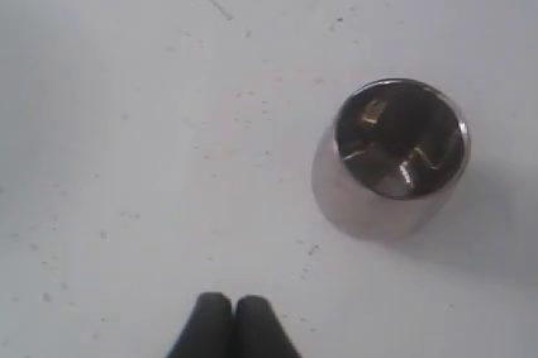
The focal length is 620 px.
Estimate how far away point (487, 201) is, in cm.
38.2
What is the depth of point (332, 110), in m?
0.406
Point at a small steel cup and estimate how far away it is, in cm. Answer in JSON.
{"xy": [391, 157], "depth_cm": 36.0}
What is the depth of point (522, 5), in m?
0.443
